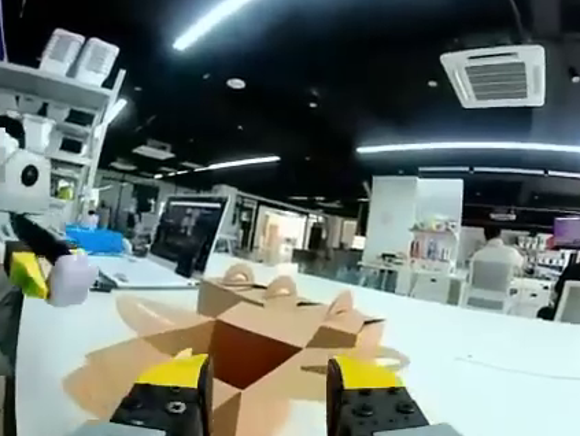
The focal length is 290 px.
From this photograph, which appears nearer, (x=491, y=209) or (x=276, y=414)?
(x=276, y=414)

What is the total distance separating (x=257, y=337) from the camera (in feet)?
0.806

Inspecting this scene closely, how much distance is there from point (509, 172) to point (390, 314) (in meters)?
4.776

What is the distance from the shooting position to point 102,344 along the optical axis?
0.284m

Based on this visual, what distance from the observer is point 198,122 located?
14.555 feet

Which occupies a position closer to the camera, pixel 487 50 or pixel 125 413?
pixel 125 413

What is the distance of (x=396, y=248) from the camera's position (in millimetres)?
4790

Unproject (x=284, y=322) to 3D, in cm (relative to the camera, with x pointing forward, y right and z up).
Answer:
(27.6, -0.5, -10.5)

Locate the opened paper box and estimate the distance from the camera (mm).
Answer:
(263,351), 241 mm

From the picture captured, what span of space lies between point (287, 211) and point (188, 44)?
147.40 inches

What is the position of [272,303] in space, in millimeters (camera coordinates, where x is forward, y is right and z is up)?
(365, -22, -112)

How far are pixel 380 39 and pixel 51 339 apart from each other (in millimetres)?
2695

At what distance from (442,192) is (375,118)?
59.74 inches

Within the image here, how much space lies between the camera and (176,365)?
0.092m

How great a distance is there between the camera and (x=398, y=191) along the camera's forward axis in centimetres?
508.8

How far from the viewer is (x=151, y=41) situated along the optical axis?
2.420 meters

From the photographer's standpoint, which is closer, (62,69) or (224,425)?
(224,425)

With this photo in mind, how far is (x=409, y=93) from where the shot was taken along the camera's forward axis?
2737 millimetres
